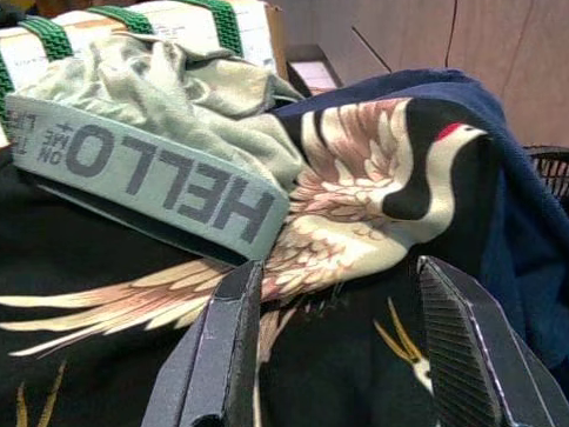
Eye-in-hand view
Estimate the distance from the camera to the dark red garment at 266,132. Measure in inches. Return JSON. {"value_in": null}
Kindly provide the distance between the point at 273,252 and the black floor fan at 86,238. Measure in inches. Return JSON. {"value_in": null}
